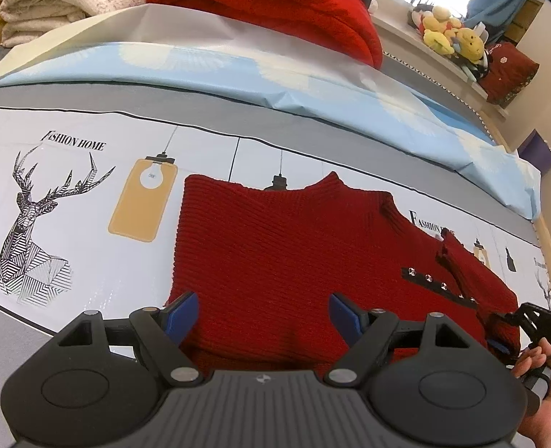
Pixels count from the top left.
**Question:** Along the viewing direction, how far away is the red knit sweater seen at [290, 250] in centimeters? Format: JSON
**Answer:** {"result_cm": 28.7}

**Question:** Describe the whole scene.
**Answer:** A dark red garment lies spread out on a bed covered with a white and grey sheet printed with a deer and other motifs. A pale blue strip of fabric and a bright red item are behind it, with yellow plush toys in the top right corner. Black gripper jaws fill the bottom of the view, and part of a person's hand shows at the right edge.

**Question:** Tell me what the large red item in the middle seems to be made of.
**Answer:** Soft fabric, probably knitted

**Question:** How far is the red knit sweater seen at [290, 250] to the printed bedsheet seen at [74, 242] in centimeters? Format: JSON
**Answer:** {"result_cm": 24.2}

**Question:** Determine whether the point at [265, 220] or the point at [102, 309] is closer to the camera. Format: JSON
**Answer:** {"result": "point at [102, 309]"}

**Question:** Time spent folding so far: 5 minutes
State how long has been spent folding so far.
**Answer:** 5 minutes

